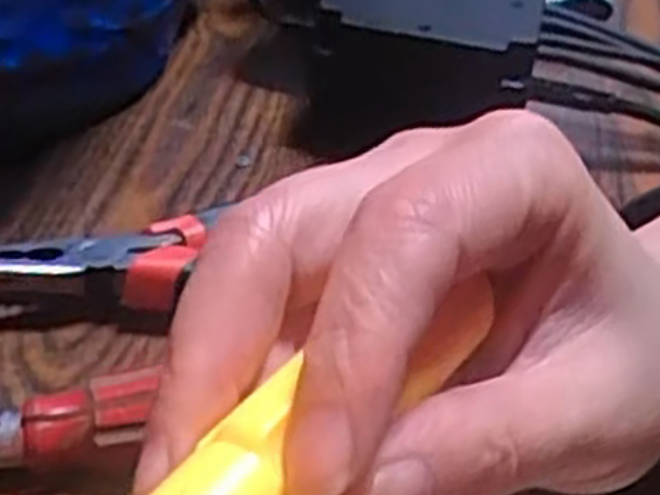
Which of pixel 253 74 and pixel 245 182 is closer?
pixel 245 182

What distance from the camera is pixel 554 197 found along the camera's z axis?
184 mm

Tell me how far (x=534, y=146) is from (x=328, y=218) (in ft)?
0.118

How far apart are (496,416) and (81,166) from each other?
24.3 centimetres

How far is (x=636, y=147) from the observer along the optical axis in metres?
0.415

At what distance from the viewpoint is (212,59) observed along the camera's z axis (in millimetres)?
451

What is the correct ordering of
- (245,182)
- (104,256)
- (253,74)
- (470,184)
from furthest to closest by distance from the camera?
1. (253,74)
2. (245,182)
3. (104,256)
4. (470,184)

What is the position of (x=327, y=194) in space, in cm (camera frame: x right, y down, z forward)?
(0.0, -0.9, 18.7)

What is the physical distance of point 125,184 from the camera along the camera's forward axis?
377 mm

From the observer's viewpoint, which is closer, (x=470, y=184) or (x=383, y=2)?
(x=470, y=184)

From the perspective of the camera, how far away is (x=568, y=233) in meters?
0.188

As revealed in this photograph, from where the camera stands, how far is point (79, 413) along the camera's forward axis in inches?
10.80

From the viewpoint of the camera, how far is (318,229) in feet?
0.597

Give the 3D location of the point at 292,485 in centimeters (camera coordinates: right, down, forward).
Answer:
(-0.5, 3.0, 14.7)

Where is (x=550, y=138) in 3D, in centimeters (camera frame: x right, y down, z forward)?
(3.7, -1.8, 18.8)

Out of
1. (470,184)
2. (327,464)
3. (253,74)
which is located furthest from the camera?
(253,74)

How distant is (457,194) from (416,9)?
0.765 feet

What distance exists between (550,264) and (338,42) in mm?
205

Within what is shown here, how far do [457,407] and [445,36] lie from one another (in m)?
0.225

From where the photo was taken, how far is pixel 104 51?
0.397 metres

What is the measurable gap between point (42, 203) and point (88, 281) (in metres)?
0.057

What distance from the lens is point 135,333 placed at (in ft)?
1.056
